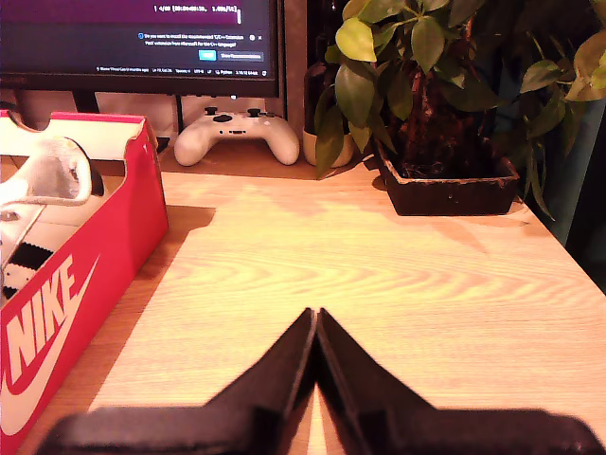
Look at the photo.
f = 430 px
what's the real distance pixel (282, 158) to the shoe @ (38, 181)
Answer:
29.0cm
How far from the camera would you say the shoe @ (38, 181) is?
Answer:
33.2cm
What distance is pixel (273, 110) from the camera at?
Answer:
57.5cm
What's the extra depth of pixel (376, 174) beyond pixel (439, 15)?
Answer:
18.2cm
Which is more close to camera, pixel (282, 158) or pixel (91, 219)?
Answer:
pixel (91, 219)
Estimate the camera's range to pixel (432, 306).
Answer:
32.9cm
